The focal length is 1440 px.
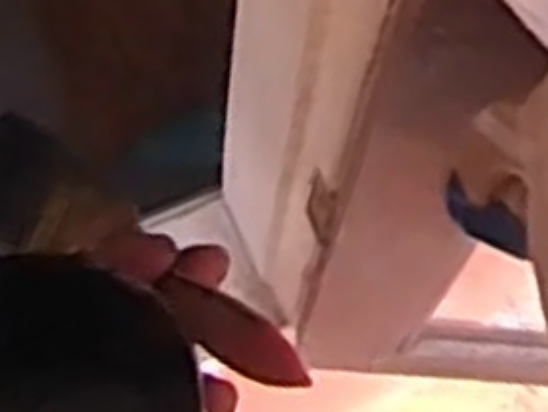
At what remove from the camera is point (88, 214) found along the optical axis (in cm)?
49.6

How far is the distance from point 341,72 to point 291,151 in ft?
0.34

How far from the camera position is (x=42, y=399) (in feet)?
1.25

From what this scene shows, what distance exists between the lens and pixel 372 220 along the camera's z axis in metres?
0.64

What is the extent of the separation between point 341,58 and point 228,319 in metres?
0.19

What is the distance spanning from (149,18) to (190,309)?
1.26 meters

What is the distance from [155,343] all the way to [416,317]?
44.1 cm

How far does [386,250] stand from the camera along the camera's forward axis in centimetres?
68.0

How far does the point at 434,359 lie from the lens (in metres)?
0.87

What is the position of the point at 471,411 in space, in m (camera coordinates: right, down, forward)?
(0.194, 0.201, 1.434)

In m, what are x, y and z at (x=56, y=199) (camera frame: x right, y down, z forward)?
(-0.076, -0.002, 0.501)

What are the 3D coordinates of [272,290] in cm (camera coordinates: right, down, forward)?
(-0.1, 5.3, 91.3)

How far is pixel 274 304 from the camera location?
0.92 m

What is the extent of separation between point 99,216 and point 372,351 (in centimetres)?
37.6

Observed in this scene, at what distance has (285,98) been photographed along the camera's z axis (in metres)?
0.67

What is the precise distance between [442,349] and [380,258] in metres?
0.19

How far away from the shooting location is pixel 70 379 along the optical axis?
1.255 feet

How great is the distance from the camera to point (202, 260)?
1.614ft
